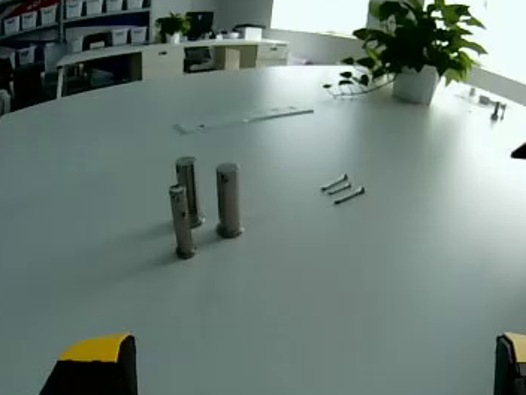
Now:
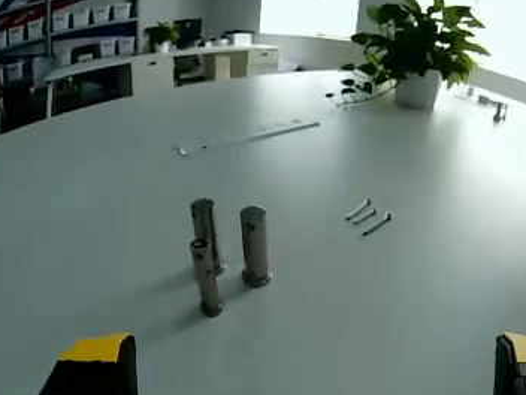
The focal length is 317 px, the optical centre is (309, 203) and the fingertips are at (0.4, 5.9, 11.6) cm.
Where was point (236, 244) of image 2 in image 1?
[213, 199]
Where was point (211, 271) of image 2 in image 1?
[185, 214]
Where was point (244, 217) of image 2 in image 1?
[218, 171]
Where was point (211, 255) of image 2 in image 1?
[187, 200]
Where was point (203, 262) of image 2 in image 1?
[179, 204]
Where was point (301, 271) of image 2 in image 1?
[274, 230]
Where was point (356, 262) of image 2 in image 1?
[327, 227]
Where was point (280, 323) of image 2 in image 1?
[245, 269]
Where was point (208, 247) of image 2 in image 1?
[184, 191]
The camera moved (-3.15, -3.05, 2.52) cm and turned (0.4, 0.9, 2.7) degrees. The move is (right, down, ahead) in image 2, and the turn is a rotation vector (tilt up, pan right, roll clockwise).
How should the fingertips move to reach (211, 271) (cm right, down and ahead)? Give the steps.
Match in image 1: (185, 214)
Lens distortion: small
Without the rotation = (185, 214) rotated by (-0.4, -0.9, -2.7) degrees = (180, 222)
Shift in y = 222 - 271 = -49 px
Pixels from centre = 222 - 203 = 19 px
Depth = (focal length × move down - pixels from centre × move ahead) / shift = (317 × (-3.05) - 19 × 2.52) / (-49) = (-966.85 - 47.88) / (-49) = -1014.73 / (-49) = 20.7 cm
Right of the camera ≈ -6.7 cm
Down from the camera ≈ 4.7 cm
From the fingertips = (right, down, depth) - fingertips = (-6.7, 4.7, 20.7) - (0.4, 5.9, 11.6) = (-7.1, -1.2, 9.1) cm
Between the fingers? no
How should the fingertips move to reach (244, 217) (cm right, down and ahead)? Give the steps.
Match in image 1: (218, 171)
Lens distortion: small
Without the rotation = (218, 171) rotated by (-0.4, -0.9, -2.7) degrees = (211, 178)
Shift in y = 178 - 217 = -39 px
Pixels from centre = 178 - 203 = -25 px
Depth = (focal length × move down - pixels from centre × move ahead) / shift = (317 × (-3.05) - (-25) × 2.52) / (-39) = (-966.85 - (-63)) / (-39) = -903.85 / (-39) = 23.2 cm
Right of the camera ≈ -4.9 cm
Down from the camera ≈ 1.1 cm
From the fingertips = (right, down, depth) - fingertips = (-4.9, 1.1, 23.2) - (0.4, 5.9, 11.6) = (-5.3, -4.8, 11.6) cm
Between the fingers? no
